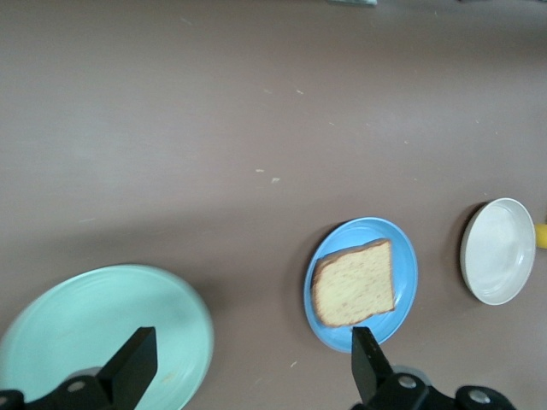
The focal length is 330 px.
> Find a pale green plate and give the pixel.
(85, 325)
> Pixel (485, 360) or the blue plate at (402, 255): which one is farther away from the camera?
pixel (485, 360)
